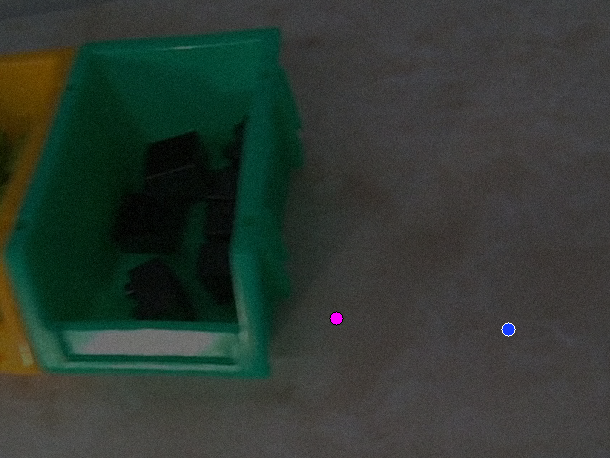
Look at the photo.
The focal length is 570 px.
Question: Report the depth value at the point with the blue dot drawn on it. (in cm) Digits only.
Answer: 28.2

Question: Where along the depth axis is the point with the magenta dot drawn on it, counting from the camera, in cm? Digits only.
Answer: 30.7

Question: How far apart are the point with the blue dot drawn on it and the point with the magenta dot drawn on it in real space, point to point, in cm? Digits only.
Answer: 9.1

